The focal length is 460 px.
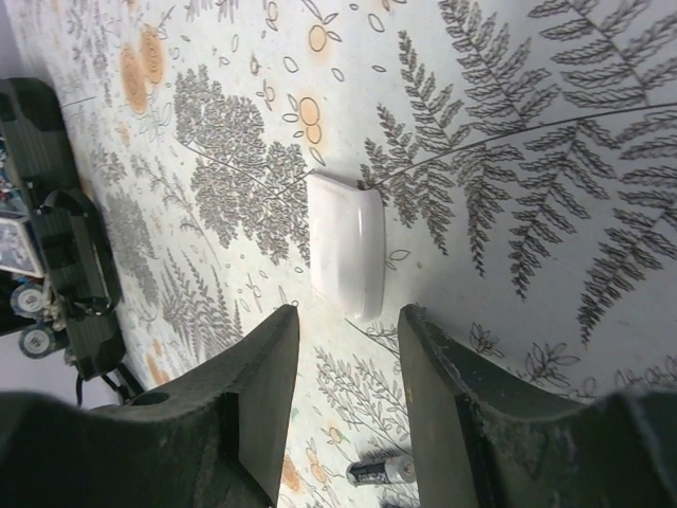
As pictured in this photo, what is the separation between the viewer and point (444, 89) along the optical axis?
11.7 cm

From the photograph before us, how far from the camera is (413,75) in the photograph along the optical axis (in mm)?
123

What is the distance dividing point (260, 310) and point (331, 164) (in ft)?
0.34

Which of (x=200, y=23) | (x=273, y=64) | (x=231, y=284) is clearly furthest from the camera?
(x=231, y=284)

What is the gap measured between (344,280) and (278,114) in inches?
2.70

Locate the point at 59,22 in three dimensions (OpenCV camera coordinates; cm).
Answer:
(-22.4, -18.6, 37.2)

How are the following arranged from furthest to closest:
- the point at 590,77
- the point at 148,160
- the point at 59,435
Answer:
the point at 148,160 → the point at 590,77 → the point at 59,435

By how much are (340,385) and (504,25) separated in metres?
0.15

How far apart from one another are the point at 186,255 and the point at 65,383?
64.1 centimetres

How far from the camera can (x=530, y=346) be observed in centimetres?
11.8

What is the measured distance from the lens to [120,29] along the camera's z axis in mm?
277

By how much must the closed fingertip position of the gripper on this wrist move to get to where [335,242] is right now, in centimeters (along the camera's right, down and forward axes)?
(-0.4, -2.4, 1.4)

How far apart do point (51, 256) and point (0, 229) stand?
64 millimetres

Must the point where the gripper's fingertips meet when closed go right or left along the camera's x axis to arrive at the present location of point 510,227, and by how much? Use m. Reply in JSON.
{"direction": "right", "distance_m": 0.040}

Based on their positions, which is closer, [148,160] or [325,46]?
[325,46]

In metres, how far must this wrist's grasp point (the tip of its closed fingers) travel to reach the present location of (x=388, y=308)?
0.02

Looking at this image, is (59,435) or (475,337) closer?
(59,435)

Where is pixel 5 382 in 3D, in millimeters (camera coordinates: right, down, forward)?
(-521, 201, 721)

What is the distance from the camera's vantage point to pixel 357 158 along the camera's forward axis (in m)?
0.15

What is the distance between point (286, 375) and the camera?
121mm

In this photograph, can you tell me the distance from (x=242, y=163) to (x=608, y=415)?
0.633ft

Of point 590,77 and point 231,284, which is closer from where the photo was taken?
point 590,77

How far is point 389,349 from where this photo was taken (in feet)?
0.54

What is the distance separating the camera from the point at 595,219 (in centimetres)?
9.7

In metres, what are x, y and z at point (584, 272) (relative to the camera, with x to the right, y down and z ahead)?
(0.056, 0.004, 0.102)

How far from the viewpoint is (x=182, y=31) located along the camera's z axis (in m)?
0.22

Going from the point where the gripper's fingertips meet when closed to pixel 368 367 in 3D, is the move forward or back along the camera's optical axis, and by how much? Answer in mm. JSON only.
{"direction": "forward", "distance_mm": 29}
